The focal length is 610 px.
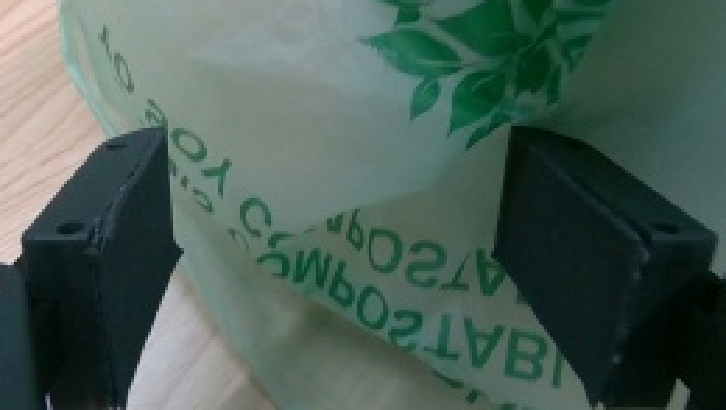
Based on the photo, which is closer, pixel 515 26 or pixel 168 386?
pixel 515 26

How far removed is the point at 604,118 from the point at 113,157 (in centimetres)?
7.4

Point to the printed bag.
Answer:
(356,82)

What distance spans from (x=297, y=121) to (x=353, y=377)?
0.06 meters

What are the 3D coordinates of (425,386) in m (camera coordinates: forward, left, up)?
(0.131, -0.012, -0.037)

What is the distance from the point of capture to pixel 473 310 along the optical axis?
10.3cm

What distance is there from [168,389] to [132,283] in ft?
0.17

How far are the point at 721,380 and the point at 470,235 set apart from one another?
41 millimetres

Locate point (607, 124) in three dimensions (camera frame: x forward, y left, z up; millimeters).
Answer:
(93, -36, 12)

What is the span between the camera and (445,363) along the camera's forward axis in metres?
0.11

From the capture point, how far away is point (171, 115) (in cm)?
11.5

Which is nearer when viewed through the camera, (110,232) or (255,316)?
(110,232)

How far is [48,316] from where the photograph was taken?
68 millimetres

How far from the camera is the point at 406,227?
4.06 inches

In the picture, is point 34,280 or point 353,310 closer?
point 34,280

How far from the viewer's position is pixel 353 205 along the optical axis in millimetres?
118

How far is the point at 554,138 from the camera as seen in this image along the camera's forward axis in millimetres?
96

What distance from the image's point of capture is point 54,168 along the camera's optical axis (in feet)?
0.49
